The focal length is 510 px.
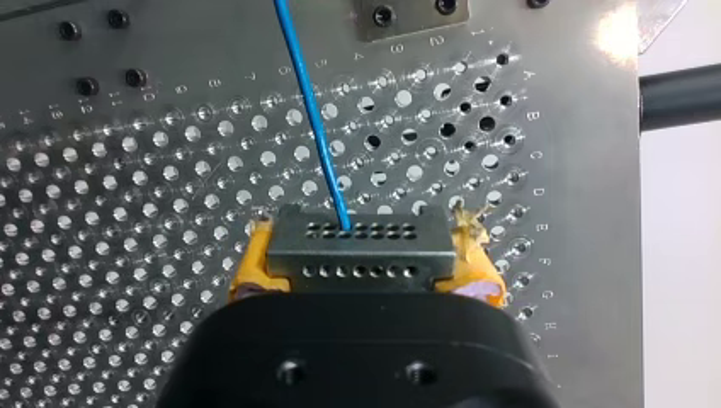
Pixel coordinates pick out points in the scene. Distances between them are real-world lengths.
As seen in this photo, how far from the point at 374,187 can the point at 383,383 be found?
23.0cm

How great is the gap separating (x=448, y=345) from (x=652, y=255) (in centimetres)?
29.0

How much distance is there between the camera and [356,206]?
0.977 ft

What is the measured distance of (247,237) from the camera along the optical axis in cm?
30.9

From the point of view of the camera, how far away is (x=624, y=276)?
0.30 metres

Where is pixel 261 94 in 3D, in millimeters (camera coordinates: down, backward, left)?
(-68, -280, 56)

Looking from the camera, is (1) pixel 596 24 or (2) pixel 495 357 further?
(1) pixel 596 24

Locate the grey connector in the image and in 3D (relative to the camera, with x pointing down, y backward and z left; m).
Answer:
[357,247], at (0.007, -0.119, 0.001)

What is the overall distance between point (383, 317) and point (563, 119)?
22.8 centimetres

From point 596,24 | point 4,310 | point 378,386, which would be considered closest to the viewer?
point 378,386

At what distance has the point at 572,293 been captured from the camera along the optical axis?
308 mm

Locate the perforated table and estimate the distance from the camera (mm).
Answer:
(128,211), 313 mm

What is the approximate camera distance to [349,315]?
0.09m

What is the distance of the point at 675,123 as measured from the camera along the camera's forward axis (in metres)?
0.29

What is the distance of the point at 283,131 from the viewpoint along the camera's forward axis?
0.29 metres

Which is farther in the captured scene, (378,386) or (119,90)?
(119,90)

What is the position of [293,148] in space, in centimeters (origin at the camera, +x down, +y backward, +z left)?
(-3.9, -29.0, 3.9)

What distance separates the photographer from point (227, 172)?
0.30 m

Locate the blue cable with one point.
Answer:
[310,109]

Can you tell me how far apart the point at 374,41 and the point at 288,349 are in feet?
0.71
